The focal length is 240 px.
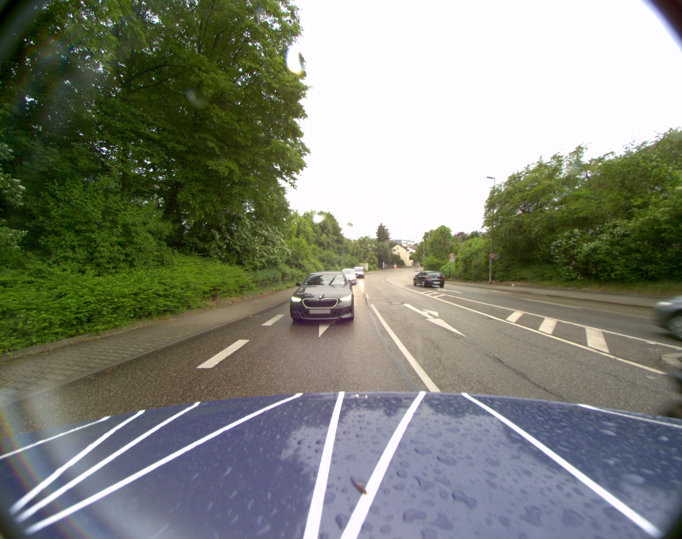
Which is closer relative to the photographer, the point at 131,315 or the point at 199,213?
the point at 131,315

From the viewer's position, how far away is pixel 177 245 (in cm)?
1262

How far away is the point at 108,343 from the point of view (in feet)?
17.5

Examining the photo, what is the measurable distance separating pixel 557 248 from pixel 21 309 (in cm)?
2357

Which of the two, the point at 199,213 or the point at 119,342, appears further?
the point at 199,213

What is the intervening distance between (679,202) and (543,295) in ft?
22.9

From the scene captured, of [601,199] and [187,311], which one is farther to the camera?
[601,199]

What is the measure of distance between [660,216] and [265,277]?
17937mm

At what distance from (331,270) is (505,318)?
93.1ft

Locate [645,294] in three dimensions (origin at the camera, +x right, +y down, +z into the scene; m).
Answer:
(14.47, 1.08, 11.45)

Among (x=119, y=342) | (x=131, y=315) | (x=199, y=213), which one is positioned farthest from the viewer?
(x=199, y=213)

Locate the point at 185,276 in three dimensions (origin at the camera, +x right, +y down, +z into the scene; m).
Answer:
(-5.42, 0.14, 8.27)

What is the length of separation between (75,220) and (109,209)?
714 millimetres

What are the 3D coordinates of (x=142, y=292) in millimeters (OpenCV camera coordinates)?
(-5152, 525, 6162)

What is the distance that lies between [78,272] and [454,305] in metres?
12.3

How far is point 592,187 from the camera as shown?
45.8 feet

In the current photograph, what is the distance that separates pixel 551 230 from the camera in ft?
54.2

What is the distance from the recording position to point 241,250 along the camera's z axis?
1260 centimetres

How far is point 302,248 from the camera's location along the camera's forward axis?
983 inches

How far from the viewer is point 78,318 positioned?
194 inches

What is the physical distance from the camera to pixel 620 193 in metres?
13.3

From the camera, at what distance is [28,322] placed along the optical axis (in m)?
4.24

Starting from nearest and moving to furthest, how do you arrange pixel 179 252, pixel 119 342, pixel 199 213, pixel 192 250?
pixel 119 342 < pixel 199 213 < pixel 179 252 < pixel 192 250
